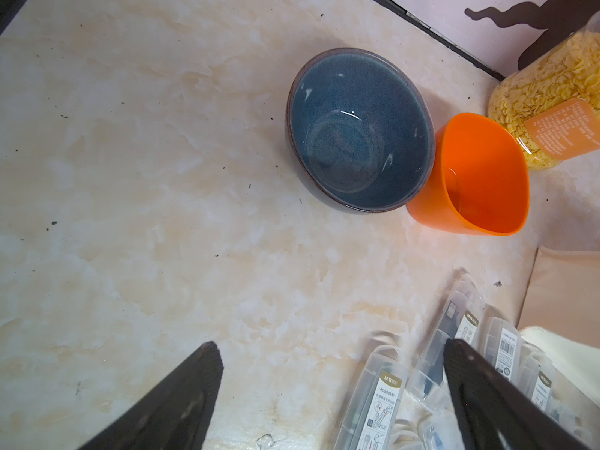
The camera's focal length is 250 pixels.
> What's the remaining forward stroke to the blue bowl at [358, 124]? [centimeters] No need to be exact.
22
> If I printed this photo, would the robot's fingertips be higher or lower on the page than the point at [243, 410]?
higher
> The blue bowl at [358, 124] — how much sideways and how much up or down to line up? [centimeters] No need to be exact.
right by 3, up by 5
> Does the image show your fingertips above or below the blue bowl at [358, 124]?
below
